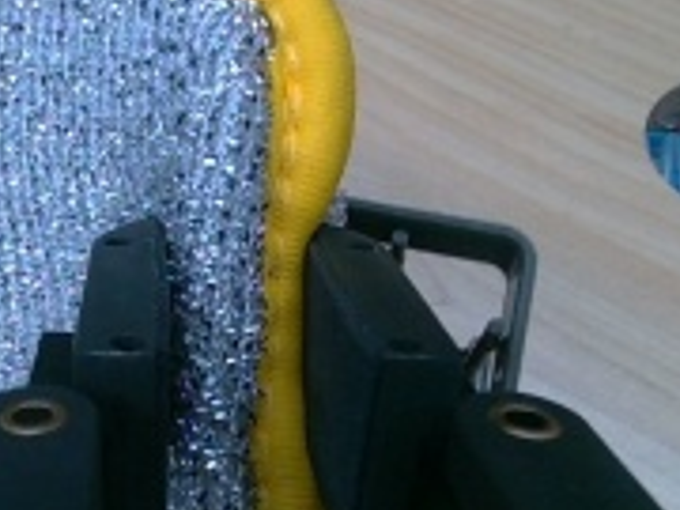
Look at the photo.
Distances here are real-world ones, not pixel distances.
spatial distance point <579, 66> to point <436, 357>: 23 cm.
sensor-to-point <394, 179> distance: 26 cm.
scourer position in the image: <58, 247>
